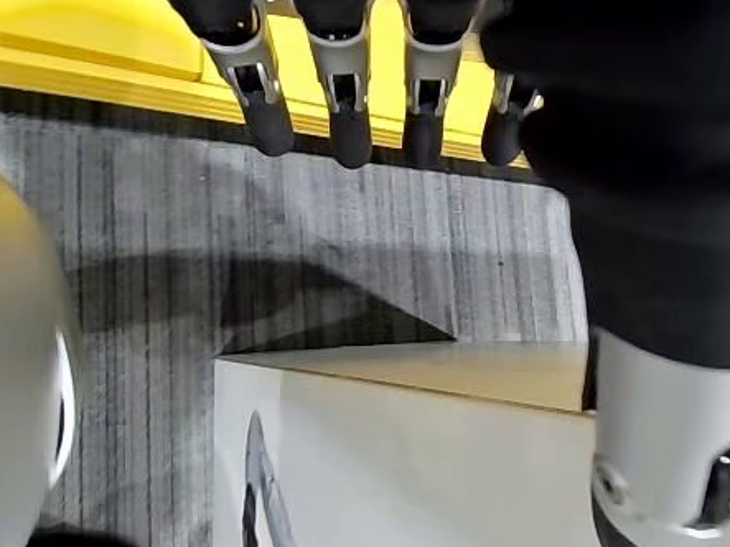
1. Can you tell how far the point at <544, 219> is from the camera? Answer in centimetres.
81.6 cm
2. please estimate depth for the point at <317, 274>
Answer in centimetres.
63.7 cm
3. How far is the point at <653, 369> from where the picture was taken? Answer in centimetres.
6.7 cm
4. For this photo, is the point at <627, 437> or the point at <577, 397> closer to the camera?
The point at <627, 437>
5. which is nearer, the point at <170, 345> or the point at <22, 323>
The point at <22, 323>
